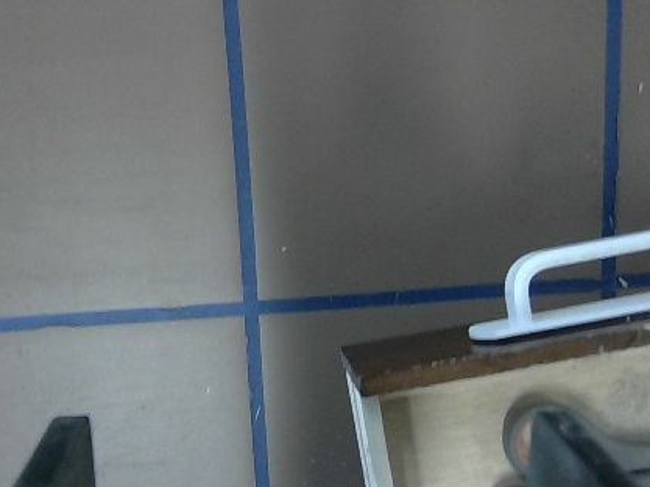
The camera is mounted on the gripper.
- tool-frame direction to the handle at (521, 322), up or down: down
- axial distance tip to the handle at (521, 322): 7.1in
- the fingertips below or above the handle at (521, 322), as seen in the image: below
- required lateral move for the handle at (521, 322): right
